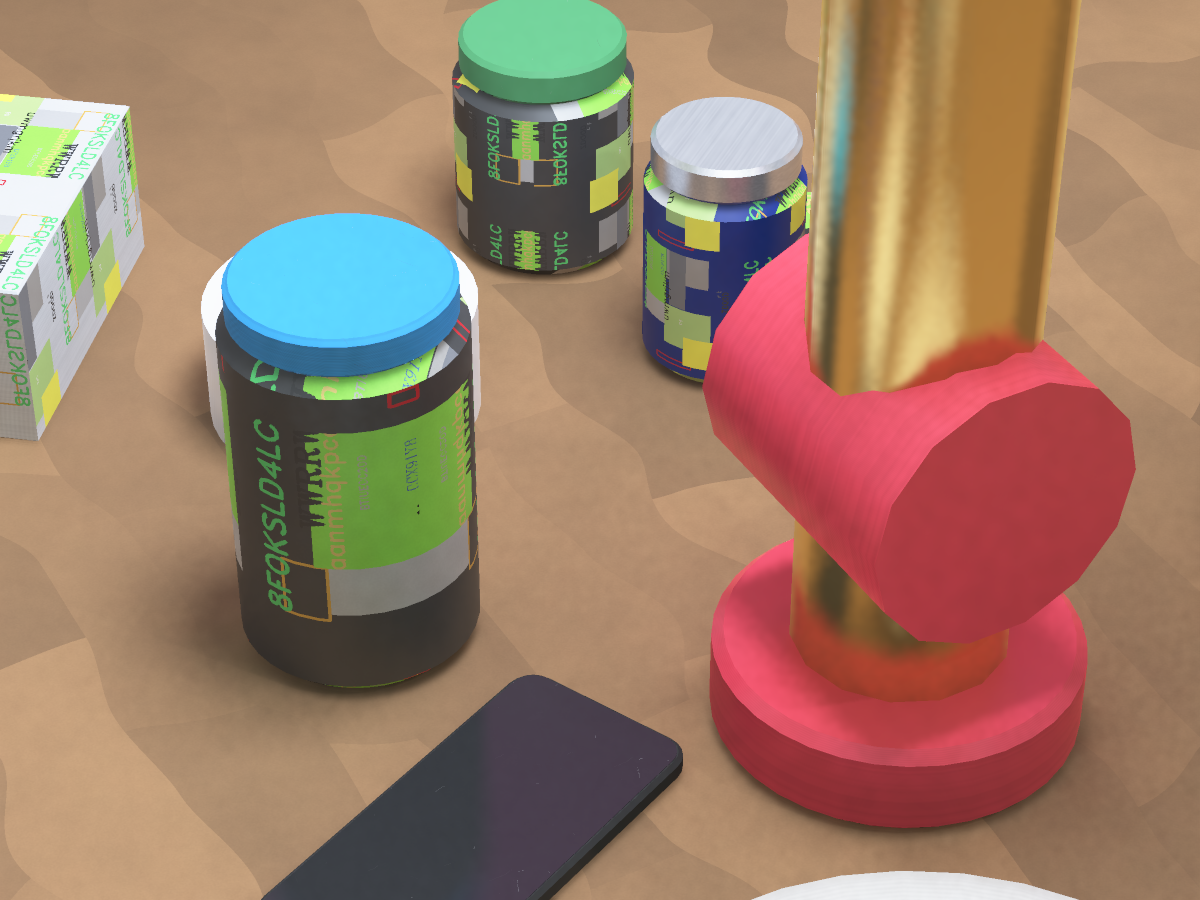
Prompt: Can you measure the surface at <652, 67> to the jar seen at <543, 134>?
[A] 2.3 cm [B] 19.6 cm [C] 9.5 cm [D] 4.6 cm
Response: [B] 19.6 cm

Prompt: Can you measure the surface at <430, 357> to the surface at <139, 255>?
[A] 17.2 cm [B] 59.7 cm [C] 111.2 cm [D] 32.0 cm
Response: [D] 32.0 cm

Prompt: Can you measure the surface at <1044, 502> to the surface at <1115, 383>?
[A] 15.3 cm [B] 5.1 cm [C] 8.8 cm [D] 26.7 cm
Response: [D] 26.7 cm

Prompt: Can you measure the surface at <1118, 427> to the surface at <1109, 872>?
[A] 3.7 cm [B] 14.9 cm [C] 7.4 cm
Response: [B] 14.9 cm

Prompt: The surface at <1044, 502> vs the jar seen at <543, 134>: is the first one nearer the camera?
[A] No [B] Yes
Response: [B] Yes

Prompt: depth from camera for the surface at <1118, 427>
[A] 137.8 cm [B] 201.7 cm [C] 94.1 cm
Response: [C] 94.1 cm

